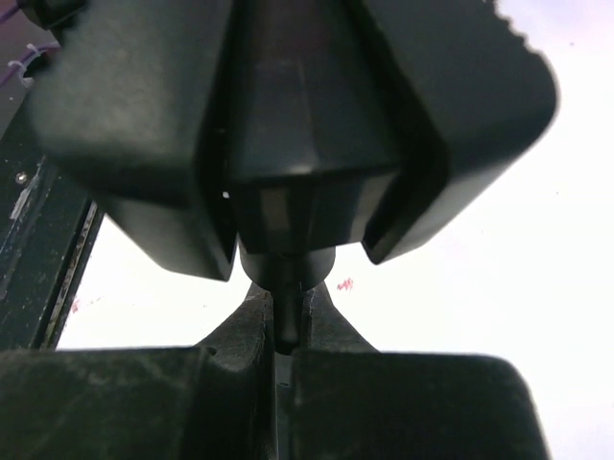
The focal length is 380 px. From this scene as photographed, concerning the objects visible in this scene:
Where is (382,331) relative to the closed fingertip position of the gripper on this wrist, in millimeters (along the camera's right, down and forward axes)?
(63, 58, 145)

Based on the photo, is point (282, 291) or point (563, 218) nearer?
point (282, 291)

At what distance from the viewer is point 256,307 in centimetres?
10.6

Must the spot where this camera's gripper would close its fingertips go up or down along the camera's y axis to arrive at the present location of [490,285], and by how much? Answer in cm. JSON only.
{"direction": "down", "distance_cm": 2.4}

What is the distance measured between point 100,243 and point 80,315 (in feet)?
0.224

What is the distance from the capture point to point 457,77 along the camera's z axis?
47mm

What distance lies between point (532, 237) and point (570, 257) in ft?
0.107

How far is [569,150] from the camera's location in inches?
14.56

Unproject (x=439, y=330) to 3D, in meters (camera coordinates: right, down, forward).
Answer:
(0.101, 0.076, 0.292)

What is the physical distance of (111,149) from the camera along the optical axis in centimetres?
4.2

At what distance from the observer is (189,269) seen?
73mm

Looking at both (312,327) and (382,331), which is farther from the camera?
(382,331)

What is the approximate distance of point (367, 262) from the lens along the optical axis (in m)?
0.324

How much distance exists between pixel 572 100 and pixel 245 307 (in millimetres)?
455

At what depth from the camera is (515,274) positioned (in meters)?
0.310

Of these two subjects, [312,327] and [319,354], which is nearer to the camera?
[319,354]

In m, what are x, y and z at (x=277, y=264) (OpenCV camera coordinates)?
(-0.008, 0.008, 0.098)

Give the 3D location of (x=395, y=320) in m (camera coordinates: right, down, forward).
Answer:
(0.068, 0.070, 0.297)

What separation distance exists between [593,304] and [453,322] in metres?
0.113

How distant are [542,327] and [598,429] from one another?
0.072m

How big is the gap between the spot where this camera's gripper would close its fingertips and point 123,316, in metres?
0.225

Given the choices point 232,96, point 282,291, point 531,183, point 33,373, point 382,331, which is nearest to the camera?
point 33,373

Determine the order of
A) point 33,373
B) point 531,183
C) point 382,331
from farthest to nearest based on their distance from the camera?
point 531,183 > point 382,331 > point 33,373

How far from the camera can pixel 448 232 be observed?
333 mm

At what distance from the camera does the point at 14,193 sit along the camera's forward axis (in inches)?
14.91

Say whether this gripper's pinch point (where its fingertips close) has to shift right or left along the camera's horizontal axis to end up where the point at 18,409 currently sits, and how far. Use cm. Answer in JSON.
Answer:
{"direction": "left", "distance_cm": 1.8}

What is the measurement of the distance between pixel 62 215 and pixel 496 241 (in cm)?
40.8
